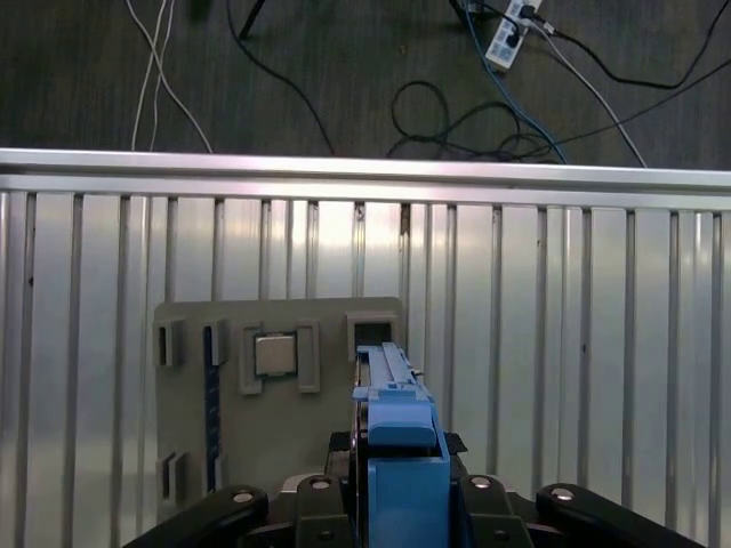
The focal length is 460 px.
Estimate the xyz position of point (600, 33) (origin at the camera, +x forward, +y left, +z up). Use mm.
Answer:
(1276, -676, 700)

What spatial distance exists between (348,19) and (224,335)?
1158 mm

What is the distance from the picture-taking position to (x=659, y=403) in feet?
1.297

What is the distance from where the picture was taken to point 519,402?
0.393 meters

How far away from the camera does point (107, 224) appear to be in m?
0.385

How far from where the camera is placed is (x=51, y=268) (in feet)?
1.257

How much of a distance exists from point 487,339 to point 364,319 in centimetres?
11.5

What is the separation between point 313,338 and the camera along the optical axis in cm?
37.0

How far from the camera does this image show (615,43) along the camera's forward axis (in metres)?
1.279

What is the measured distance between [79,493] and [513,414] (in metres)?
0.377

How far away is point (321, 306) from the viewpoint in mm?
380

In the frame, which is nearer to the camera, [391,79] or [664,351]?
[664,351]

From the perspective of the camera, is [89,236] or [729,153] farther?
[729,153]

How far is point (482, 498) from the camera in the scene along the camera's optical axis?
0.351 feet

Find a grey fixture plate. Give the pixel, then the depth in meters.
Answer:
(287, 428), 0.376 meters

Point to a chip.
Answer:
(275, 355)

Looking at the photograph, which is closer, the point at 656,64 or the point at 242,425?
the point at 242,425

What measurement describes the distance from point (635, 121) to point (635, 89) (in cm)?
9.2

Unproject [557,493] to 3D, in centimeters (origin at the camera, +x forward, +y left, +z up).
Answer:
(11.2, -4.9, -5.4)
